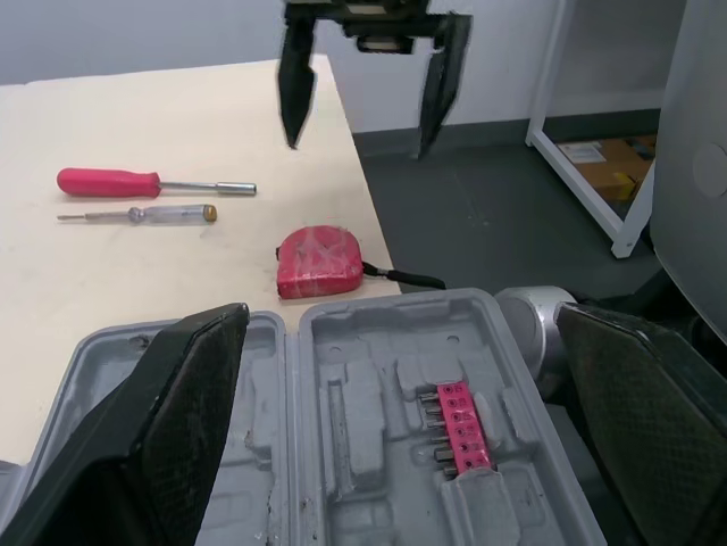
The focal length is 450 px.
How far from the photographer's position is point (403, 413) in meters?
0.229

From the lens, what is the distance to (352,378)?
0.237 m

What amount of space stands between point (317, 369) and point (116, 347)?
12.2 centimetres

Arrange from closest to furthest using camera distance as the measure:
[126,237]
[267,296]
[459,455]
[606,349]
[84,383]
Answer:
[606,349] < [459,455] < [84,383] < [267,296] < [126,237]

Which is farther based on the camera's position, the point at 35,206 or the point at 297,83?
the point at 35,206

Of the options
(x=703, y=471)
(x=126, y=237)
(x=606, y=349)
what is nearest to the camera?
(x=703, y=471)

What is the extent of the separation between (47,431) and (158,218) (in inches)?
7.56

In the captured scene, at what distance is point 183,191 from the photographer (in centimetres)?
39.4

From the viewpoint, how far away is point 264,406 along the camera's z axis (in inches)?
9.00

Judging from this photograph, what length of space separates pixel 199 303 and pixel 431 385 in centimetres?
16.7

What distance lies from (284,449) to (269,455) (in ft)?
0.039

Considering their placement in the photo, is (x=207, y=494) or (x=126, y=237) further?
(x=126, y=237)

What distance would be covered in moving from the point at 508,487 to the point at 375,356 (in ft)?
0.314

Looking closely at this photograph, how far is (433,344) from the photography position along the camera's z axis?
0.871 ft

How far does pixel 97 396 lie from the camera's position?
24.4cm

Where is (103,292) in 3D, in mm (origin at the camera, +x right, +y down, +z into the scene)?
(-185, 13, 309)

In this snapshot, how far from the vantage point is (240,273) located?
0.322 metres

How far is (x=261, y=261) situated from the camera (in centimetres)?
33.1

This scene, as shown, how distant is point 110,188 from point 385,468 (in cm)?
33.0

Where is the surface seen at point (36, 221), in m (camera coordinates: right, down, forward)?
(-0.279, -0.045, 0.370)

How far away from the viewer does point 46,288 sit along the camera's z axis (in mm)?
314

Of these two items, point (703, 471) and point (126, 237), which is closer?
point (703, 471)

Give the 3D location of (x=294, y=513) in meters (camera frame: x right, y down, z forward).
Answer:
(-0.031, 0.102, 0.189)
